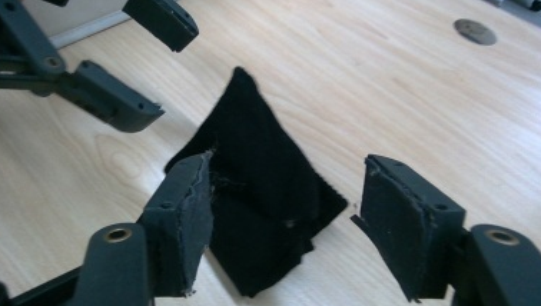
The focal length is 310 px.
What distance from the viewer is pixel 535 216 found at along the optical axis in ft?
0.742

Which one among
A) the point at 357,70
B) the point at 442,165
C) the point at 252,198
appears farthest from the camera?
the point at 357,70

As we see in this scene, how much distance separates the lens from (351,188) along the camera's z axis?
216 mm

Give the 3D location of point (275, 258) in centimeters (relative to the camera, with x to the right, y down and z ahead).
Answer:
(0.3, 5.8, 17.0)

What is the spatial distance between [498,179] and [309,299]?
179mm

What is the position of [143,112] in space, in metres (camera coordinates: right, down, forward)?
(-0.058, -0.019, 0.140)

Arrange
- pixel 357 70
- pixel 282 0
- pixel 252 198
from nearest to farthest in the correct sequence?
1. pixel 252 198
2. pixel 357 70
3. pixel 282 0

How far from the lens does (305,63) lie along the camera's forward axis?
28.5 cm

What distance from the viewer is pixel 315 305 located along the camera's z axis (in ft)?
0.554

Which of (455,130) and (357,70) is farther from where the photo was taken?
(357,70)

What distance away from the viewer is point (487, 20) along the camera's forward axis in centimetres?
38.4

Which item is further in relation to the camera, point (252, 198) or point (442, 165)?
point (442, 165)

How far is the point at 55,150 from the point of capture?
0.196m

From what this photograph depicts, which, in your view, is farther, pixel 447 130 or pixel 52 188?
pixel 447 130

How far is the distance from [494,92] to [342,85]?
15.4cm

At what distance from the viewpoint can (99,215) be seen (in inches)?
7.00

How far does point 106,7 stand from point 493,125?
35.0 centimetres

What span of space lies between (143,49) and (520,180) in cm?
32.1

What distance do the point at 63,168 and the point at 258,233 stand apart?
13.0cm

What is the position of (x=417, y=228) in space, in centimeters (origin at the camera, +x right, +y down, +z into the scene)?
(3.4, 1.7, 7.3)

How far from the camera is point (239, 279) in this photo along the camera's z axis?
16.7 cm

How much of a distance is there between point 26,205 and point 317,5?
324 mm

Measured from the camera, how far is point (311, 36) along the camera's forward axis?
31.1 centimetres
